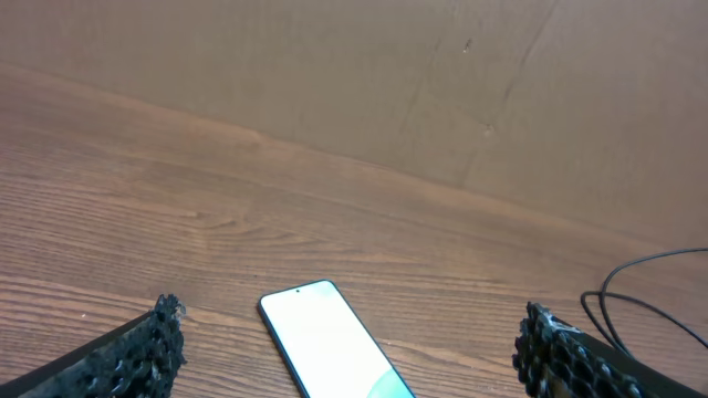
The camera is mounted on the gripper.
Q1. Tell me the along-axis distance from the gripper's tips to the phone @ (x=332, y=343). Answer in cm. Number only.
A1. 13.6

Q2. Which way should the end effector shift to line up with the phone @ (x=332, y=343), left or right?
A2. left

